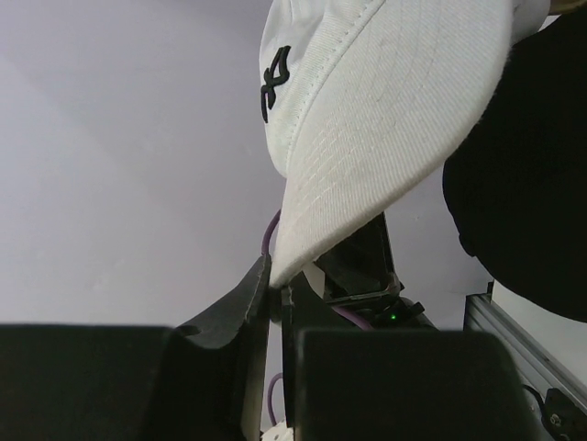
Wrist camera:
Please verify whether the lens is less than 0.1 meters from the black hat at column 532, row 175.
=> No.
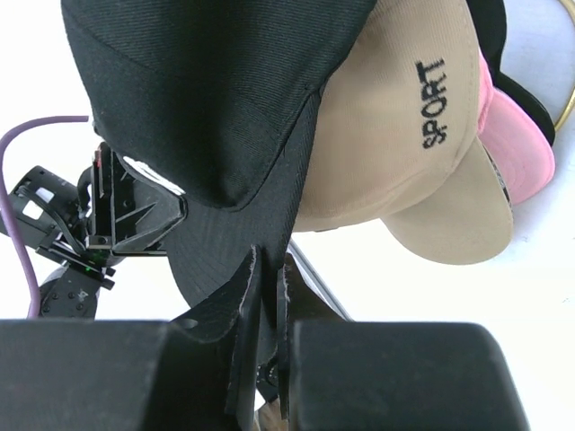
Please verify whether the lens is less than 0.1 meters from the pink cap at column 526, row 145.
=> No.
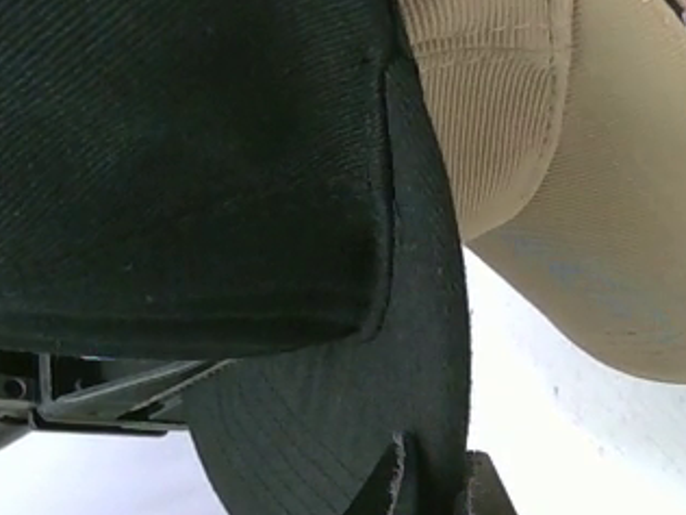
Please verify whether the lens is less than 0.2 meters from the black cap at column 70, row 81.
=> Yes.
